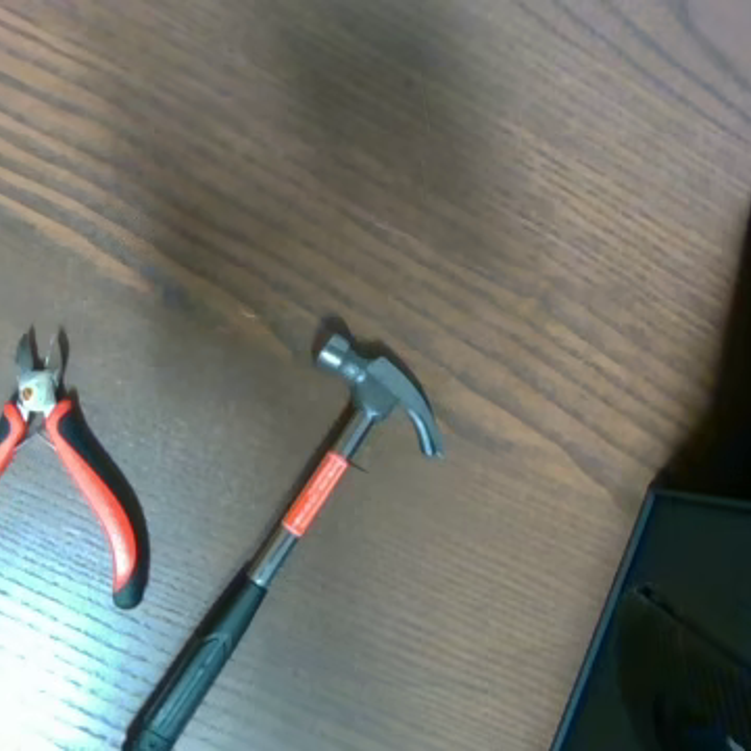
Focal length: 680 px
lateral correction for the hammer at pixel (x=382, y=389): Right
the hammer at pixel (x=382, y=389) forward separation from the fingertips along the gripper's axis: 17.6 cm
